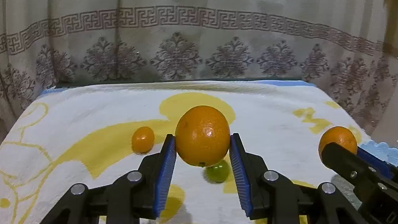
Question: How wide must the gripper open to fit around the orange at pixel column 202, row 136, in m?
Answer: 0.033

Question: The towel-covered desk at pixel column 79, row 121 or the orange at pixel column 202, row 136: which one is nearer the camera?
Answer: orange

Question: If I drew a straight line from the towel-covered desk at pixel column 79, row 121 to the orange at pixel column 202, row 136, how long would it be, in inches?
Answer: 12.5

